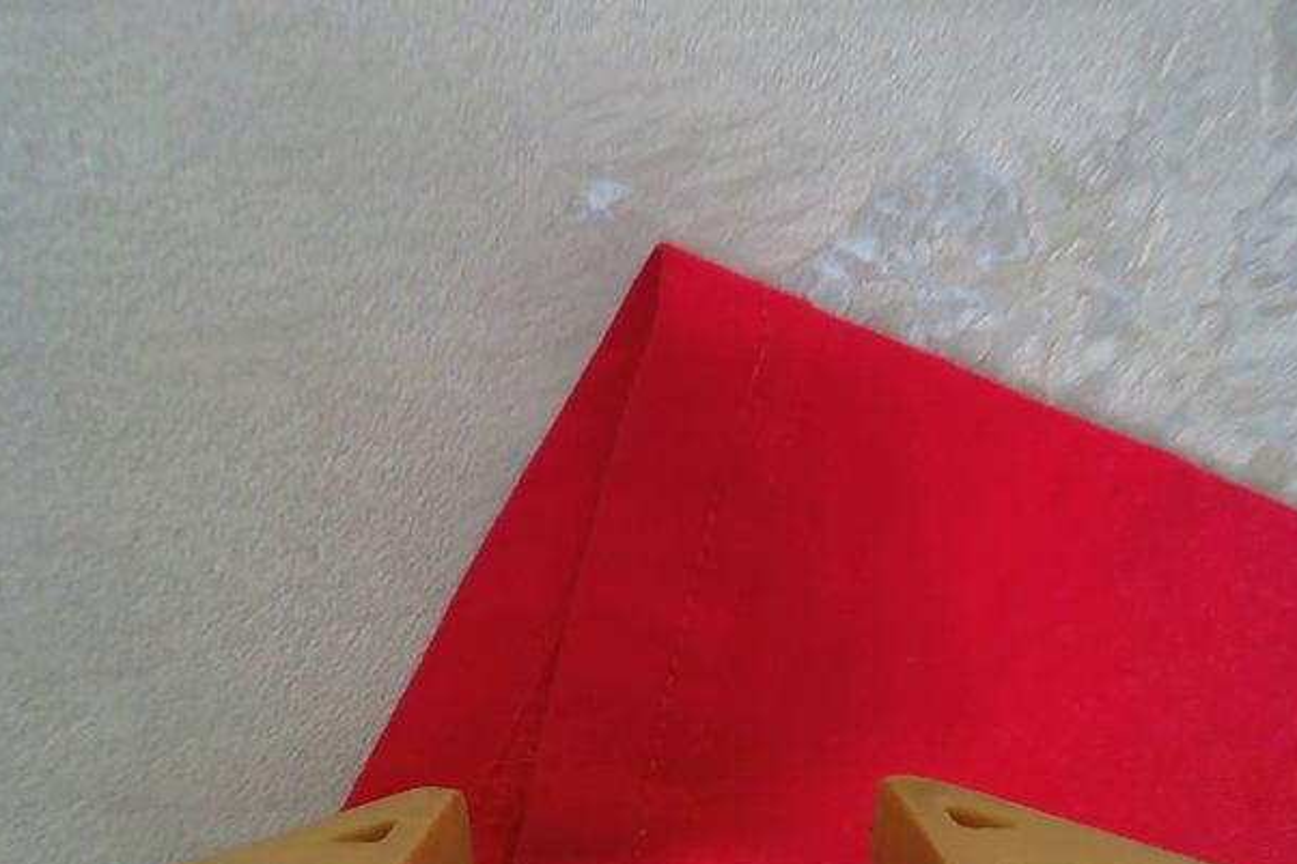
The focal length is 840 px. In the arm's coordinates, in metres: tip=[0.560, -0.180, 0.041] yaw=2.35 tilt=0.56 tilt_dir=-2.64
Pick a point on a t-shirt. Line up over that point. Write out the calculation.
T-shirt: pixel (905, 625)
Spot straight below the gripper: (645, 788)
Error right in the image: about 0.036 m
Error up in the image: about 0.021 m
Image right, in the arm's axes = (cos(yaw), sin(yaw)) = (cos(2.35), sin(2.35)) = (-0.703, 0.711)
Image up, in the arm's axes = (-sin(yaw), cos(yaw)) = (-0.711, -0.703)
Move = error right * image right + error up * image up = 0.036 * (-0.703, 0.711) + 0.021 * (-0.711, -0.703) = (-0.040, 0.011) m
New position = tip + move = (0.560, -0.180) + (-0.040, 0.011) = (0.520, -0.169) m
Length of the move = sqrt((-0.040)^2 + 0.011^2) = 0.041 m
Already lined up (within 0.02 m)? 0.041 >= 0.02, so no
